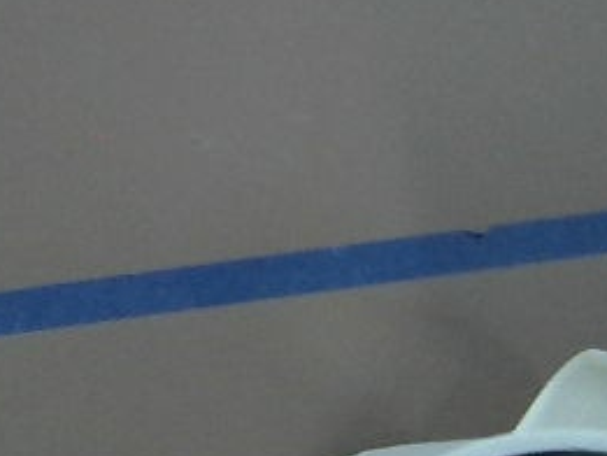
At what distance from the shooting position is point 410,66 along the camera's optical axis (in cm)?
27.1

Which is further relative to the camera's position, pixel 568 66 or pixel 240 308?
pixel 568 66

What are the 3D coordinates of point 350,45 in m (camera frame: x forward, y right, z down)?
(0.270, 0.012, -0.046)

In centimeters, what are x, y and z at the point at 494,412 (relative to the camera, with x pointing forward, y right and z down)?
(25.8, 4.3, 4.2)

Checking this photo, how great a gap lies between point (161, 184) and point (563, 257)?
3.84 inches

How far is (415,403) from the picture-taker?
10.07 inches

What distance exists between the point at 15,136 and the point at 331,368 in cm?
9.3

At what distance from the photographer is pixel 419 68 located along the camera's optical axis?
0.271m

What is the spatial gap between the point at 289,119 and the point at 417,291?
0.167ft

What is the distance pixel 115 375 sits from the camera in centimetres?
24.8

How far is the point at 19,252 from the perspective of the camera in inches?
9.84

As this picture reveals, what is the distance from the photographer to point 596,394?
253 mm

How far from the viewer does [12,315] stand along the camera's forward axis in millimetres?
247

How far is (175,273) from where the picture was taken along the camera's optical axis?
0.254 metres

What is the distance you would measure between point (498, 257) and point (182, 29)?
9.4cm

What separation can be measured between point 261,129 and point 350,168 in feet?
0.077

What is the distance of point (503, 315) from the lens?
262 mm

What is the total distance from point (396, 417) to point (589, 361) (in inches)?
1.82

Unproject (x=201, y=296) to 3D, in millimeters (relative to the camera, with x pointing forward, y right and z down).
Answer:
(254, -24, 16)
